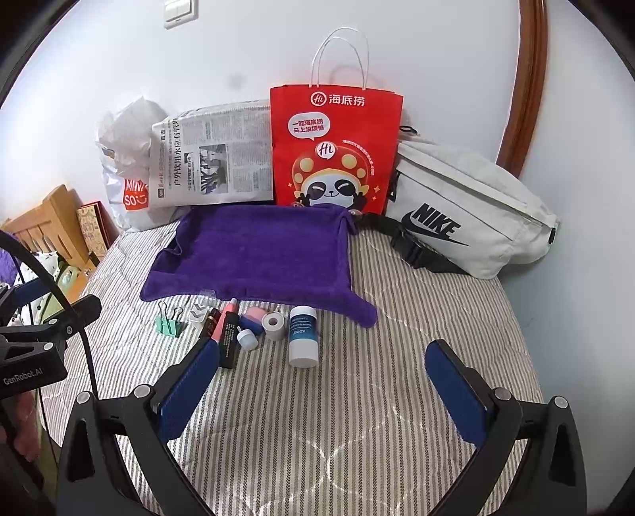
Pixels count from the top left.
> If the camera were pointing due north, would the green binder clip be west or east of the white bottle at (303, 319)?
West
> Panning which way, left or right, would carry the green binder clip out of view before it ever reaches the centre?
Right
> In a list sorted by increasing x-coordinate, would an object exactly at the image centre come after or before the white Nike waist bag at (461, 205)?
Before
